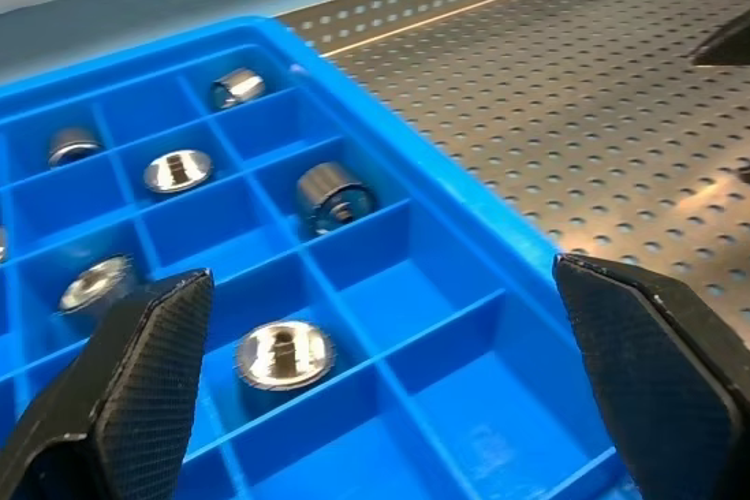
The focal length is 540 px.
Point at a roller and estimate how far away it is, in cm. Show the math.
Location: (284, 354)
Edge pixels: (241, 379), (327, 336)
Size in the image = sqrt((327 - 241)^2 + (379 - 336)^2) = 96 px
True size ≈ 3.3 cm
Distance = focal length * true size / size in the image = 540 * 3.3 / 96 = 18.6 cm
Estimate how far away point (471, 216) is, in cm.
18.9
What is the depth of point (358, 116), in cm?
24.5
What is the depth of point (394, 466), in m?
0.179
